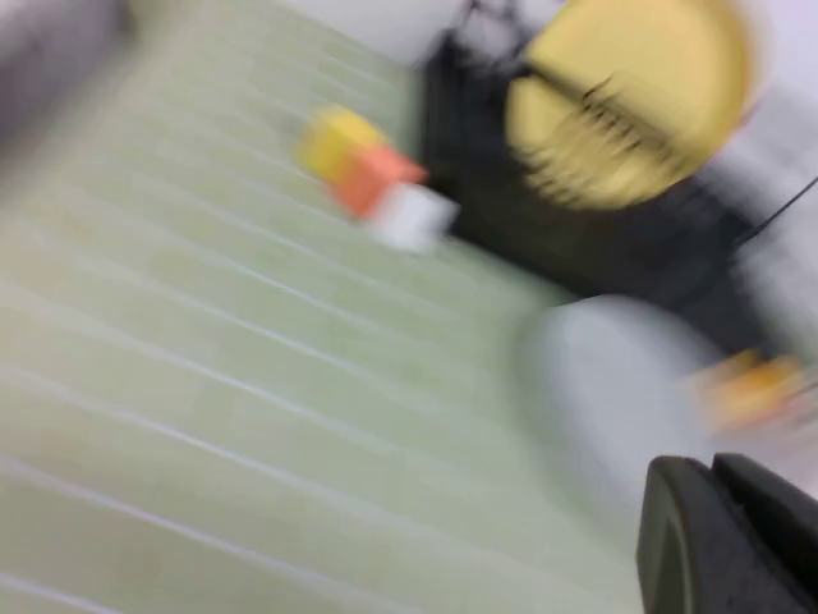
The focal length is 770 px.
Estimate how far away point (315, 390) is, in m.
0.374
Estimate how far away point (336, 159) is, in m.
0.502
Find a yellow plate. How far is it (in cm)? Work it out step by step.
Location: (671, 60)
Opposite edges: (509, 104), (744, 104)
Apparent size = 744 − 509 = 235 px
Physical size ≈ 19.0 cm
Distance = focal length × physical size / apparent size = 770 × 19.0 / 235 = 62.3 cm
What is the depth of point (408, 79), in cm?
73.3
